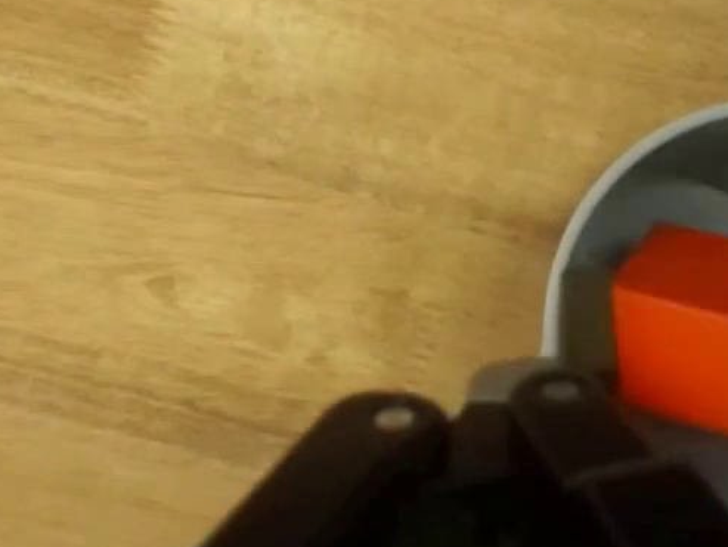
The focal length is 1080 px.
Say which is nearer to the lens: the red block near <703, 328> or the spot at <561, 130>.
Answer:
The red block near <703, 328>, by the look of it.
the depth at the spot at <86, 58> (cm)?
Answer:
Its depth is about 26.7cm.
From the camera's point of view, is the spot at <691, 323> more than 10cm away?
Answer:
yes
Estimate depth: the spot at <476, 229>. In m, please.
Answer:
It's roughly 0.262m from the lens.
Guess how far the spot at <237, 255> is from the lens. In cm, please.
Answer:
Somewhere near 27.0cm.
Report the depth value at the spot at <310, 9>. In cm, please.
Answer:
Looks like 25.9cm.
